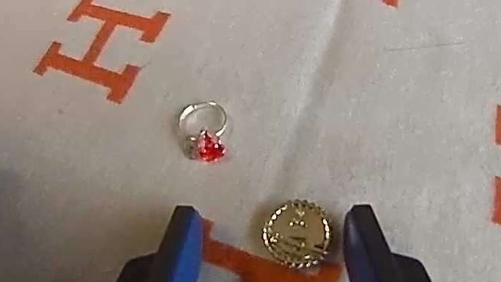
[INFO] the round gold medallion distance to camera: 13 cm
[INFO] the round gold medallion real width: 2 cm
